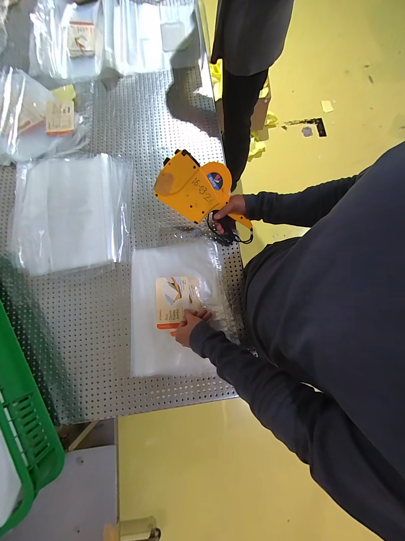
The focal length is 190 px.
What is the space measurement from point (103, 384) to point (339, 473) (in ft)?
1.541

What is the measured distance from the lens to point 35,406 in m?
0.425

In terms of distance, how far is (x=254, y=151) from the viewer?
5.053 feet

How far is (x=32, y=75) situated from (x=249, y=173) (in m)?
1.352

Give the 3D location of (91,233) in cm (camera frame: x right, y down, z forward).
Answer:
(-28.8, -9.6, 48.4)

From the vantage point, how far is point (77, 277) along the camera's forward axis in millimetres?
503

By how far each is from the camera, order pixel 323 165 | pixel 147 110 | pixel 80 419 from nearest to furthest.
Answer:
pixel 80 419 → pixel 147 110 → pixel 323 165

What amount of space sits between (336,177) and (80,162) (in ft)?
7.326

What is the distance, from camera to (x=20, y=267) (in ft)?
1.602

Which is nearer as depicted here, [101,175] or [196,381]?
[196,381]

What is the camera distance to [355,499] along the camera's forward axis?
200mm

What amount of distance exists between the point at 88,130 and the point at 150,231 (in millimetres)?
375

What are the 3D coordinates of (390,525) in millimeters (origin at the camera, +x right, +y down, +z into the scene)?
(179, 243, 179)

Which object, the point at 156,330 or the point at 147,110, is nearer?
the point at 156,330

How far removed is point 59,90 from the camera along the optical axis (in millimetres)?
602

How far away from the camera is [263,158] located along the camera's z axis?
1.550 m

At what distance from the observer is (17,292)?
49.1 cm

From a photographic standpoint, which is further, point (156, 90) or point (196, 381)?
point (156, 90)

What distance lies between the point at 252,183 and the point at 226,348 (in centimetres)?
161.0

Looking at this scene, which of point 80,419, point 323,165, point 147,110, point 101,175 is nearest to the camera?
point 80,419

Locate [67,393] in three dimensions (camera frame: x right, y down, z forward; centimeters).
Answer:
(-32.6, 29.6, 45.0)

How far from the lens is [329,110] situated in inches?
62.01

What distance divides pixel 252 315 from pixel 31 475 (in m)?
0.526
